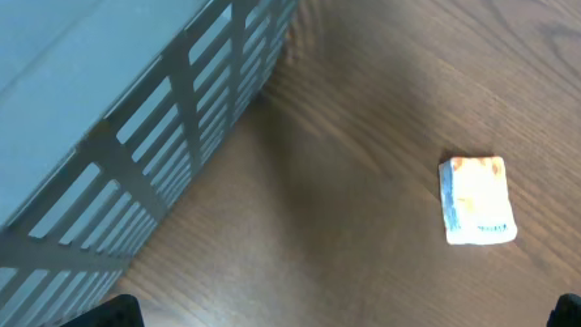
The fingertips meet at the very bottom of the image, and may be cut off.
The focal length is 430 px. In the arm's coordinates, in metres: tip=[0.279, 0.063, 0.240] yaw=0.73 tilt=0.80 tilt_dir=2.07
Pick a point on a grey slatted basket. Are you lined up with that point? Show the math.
Grey slatted basket: at (47, 266)
Spot straight below the gripper: (263, 311)
Offset right in the picture ~ -0.094 m
Offset up in the picture ~ 0.016 m
Picture right, in the arm's axes = (cos(yaw), sin(yaw)) = (cos(0.73), sin(0.73)) = (0.745, 0.667)
Picture up, in the arm's axes = (-sin(yaw), cos(yaw)) = (-0.667, 0.745)
Move = offset right * picture right + offset up * picture up = -0.094 * (0.745, 0.667) + 0.016 * (-0.667, 0.745) = (-0.081, -0.051) m
Goal = tip + move = (0.279, 0.063) + (-0.081, -0.051) = (0.198, 0.012) m
Length of the move = sqrt((-0.081)**2 + (-0.051)**2) = 0.096 m
Lined up (within 0.02 m)? 0.096 >= 0.02, so no
